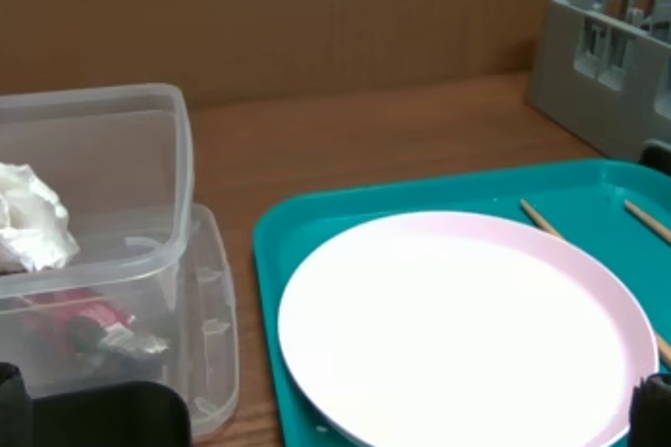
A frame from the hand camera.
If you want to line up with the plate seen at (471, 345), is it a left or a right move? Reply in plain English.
Pretty sure it's right.
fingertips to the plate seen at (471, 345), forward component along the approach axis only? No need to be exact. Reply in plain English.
18 cm from the fingertips.
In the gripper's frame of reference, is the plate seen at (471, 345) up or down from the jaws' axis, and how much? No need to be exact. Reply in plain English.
It's 15 cm down in the gripper's frame.
